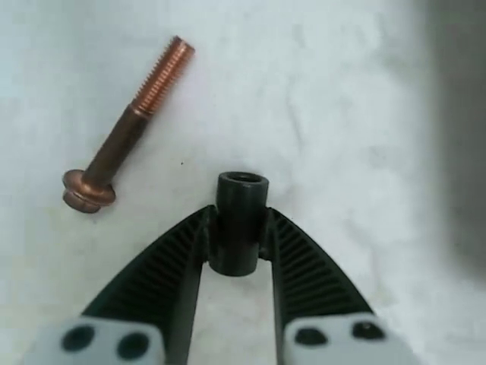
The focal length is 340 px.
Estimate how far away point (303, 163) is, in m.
0.108
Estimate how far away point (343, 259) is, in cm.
11.0
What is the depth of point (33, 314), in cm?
15.4
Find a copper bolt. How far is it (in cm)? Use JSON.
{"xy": [127, 129], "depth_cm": 11.4}
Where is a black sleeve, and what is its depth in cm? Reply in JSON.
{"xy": [241, 220], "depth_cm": 11.6}
